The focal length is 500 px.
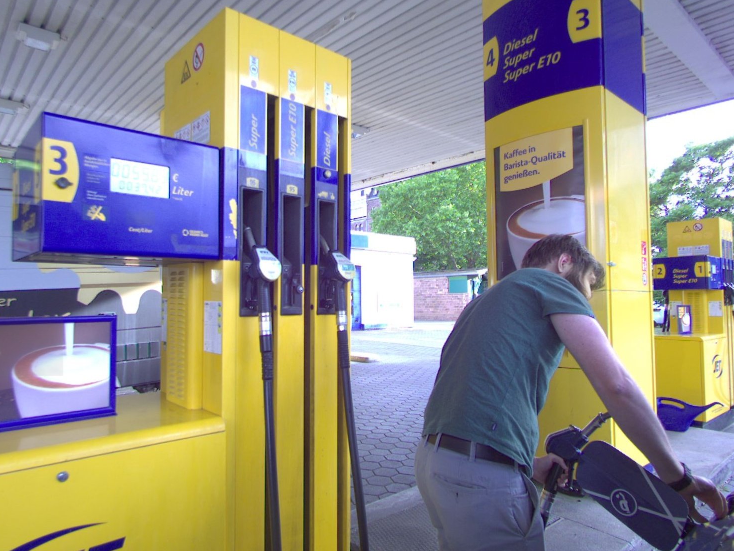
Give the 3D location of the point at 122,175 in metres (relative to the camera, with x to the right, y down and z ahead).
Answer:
(-0.61, -0.24, 1.19)

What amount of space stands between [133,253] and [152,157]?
0.29m

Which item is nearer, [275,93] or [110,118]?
[110,118]

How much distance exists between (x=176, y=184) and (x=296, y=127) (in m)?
0.52

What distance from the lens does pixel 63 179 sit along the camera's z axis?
1245 millimetres

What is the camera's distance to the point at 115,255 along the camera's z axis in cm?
133

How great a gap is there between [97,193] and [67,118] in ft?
0.67

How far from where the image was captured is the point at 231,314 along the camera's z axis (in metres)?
21.4

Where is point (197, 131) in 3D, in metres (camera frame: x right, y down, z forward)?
(-0.49, -0.40, 1.39)

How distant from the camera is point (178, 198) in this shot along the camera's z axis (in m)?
1.30

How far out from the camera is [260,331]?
19.9 metres

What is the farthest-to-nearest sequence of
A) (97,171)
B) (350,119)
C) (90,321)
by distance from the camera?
(90,321)
(350,119)
(97,171)

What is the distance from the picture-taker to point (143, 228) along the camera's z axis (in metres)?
1.21

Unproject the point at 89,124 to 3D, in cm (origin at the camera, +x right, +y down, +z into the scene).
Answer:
(-78, -41, 133)

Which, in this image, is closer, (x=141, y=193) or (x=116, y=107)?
(x=116, y=107)

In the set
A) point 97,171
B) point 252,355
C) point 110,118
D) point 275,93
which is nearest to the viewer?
point 110,118

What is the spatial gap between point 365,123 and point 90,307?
399 centimetres

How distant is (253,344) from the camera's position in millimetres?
15392

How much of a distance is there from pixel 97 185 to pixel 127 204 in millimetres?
102

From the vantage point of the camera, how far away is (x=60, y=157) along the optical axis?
1.27m

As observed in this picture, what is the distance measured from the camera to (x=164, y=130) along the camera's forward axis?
129 cm

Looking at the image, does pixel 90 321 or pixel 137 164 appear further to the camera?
pixel 90 321

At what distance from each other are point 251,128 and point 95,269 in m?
3.74
